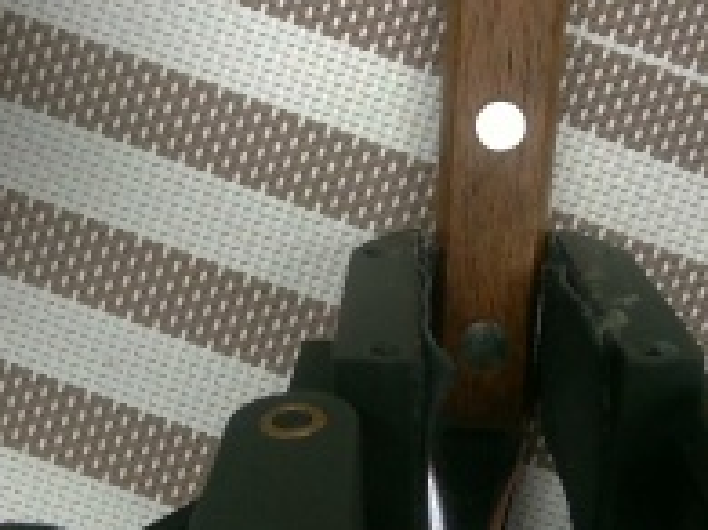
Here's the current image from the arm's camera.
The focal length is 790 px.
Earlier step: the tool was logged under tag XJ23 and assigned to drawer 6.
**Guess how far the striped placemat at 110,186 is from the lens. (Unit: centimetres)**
Roughly 11.3 cm.

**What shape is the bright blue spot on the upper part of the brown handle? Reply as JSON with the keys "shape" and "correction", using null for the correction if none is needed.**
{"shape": "round", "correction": "The spot is white, not blue."}

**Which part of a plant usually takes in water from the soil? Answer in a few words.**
The roots

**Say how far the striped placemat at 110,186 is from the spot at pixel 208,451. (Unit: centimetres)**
Roughly 3.9 cm.

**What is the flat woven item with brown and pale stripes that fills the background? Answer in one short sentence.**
It looks like a striped woven placemat.

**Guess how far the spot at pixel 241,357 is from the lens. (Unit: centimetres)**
Roughly 11.2 cm.

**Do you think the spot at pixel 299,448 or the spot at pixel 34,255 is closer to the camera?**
The spot at pixel 299,448.

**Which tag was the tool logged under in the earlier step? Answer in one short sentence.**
The tool was logged under tag XJ23.

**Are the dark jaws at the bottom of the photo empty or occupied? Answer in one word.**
Occupied

